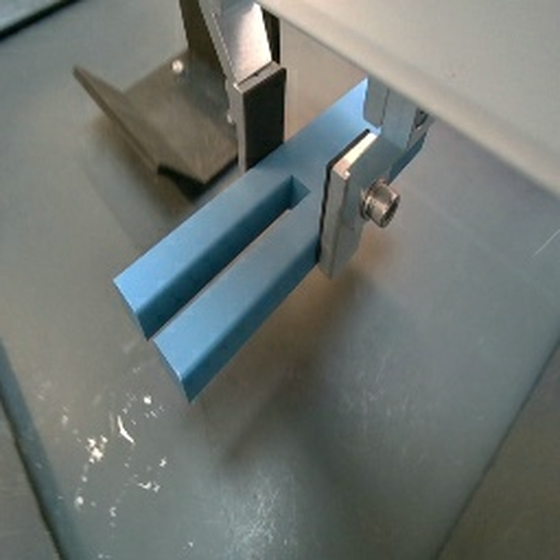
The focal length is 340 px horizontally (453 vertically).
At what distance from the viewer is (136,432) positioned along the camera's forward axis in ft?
0.57

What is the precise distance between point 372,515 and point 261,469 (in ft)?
0.17

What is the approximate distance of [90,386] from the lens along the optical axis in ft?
0.61

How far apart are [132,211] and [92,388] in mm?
98

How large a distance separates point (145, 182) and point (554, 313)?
0.27m

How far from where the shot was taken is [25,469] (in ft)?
0.54

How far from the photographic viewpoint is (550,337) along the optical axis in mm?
183

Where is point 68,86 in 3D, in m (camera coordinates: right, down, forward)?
(-0.189, -0.136, 0.313)

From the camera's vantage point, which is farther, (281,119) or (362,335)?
(362,335)

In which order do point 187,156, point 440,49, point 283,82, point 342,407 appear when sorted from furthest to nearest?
1. point 187,156
2. point 342,407
3. point 283,82
4. point 440,49

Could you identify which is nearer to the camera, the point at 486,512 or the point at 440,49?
the point at 440,49

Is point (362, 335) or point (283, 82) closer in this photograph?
point (283, 82)

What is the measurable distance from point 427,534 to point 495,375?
0.238 ft

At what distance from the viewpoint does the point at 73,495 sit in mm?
164

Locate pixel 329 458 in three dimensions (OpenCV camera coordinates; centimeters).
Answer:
(2.7, 6.4, 16.5)

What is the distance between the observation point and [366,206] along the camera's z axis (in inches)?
4.24

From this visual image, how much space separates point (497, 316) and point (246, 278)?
15.5cm

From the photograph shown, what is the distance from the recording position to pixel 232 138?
0.26 m

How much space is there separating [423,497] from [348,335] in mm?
68

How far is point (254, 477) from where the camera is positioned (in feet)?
0.53

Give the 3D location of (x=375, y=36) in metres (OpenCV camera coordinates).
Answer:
(0.019, -0.034, 0.063)

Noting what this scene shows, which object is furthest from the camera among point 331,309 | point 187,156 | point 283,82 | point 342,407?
point 187,156

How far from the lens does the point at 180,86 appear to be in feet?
0.95
